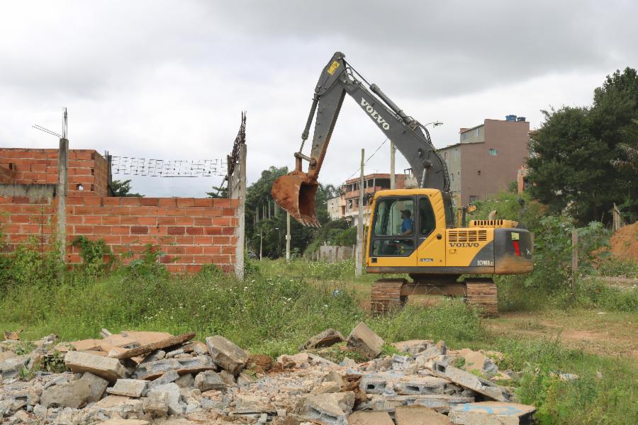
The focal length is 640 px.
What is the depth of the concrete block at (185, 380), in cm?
554.3
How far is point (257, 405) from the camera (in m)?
4.93
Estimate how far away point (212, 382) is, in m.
5.46
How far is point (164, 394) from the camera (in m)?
5.01
